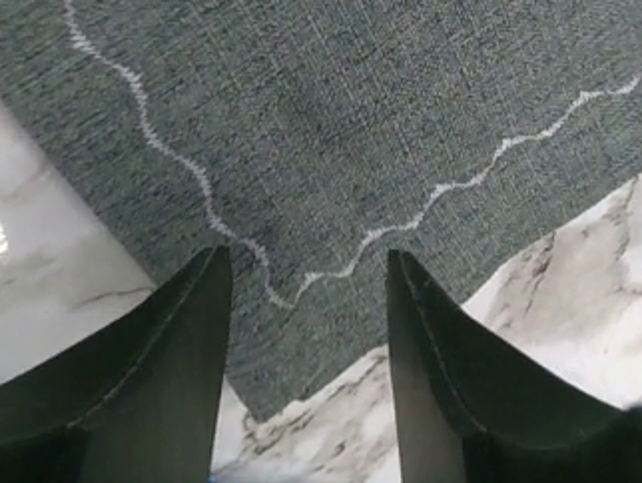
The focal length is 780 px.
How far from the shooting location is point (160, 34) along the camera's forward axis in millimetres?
151

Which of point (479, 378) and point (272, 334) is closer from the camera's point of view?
point (479, 378)

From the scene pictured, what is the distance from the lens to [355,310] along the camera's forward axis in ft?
0.650

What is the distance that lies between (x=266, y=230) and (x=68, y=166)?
0.046 m

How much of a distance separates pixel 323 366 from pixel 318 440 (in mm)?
24

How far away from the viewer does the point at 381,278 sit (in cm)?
19.6

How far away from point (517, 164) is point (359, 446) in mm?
89

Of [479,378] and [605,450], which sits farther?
[479,378]

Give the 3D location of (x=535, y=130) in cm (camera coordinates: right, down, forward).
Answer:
(5.3, -2.8, 19.1)

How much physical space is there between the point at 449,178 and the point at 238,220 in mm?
53

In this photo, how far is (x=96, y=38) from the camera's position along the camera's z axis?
0.147m

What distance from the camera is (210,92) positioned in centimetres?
16.0

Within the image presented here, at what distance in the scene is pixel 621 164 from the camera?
0.206 m

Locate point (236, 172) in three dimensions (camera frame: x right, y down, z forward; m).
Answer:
(-0.018, -0.015, 0.170)

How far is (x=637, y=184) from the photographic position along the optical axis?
212 millimetres

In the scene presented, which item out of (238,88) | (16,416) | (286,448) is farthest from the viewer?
(286,448)

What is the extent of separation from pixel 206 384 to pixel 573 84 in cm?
12.1

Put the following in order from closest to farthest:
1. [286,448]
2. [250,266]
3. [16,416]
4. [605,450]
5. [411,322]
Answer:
[605,450] → [16,416] → [411,322] → [250,266] → [286,448]

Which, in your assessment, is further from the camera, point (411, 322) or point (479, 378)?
point (411, 322)

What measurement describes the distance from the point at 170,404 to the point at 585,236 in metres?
0.151

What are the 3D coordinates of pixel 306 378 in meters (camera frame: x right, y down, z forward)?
(-0.004, 0.034, 0.203)

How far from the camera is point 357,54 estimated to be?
0.166 m

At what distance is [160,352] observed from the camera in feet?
0.314
